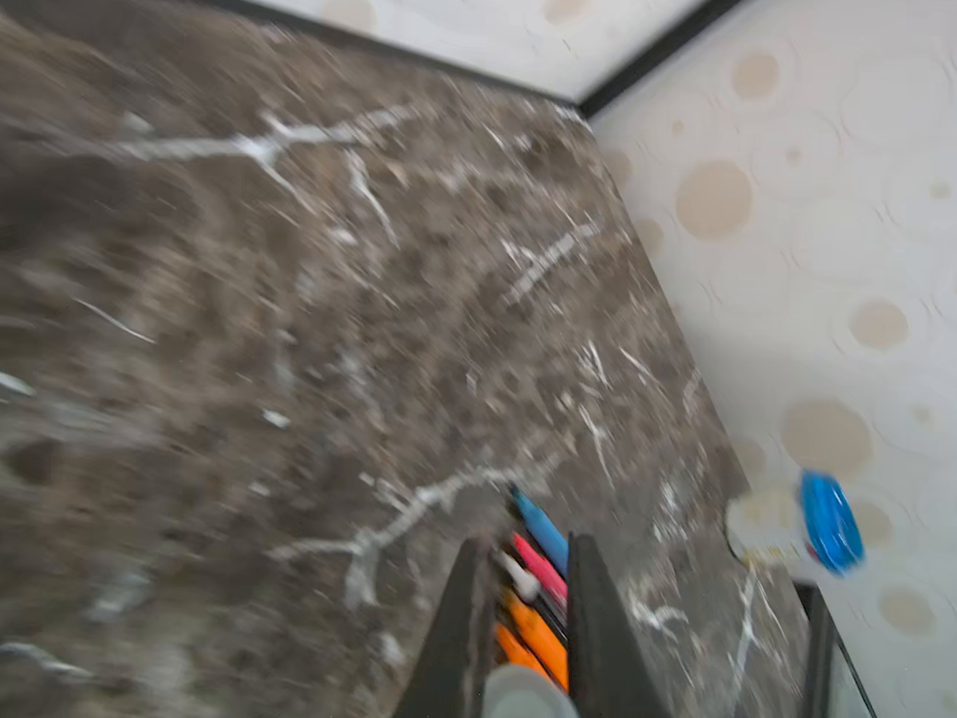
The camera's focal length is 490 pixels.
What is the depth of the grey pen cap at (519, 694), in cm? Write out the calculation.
Actual size ≈ 1.1 cm
Edges: (483, 694), (565, 694)
Size in pixels = 565 - 483 = 82 px
Distance from the camera = focal length * actual size / size in pixels = 490 * 1.1 / 82 = 6.6 cm
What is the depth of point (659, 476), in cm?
49.2
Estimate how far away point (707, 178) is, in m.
0.699
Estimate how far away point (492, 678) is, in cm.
6.2
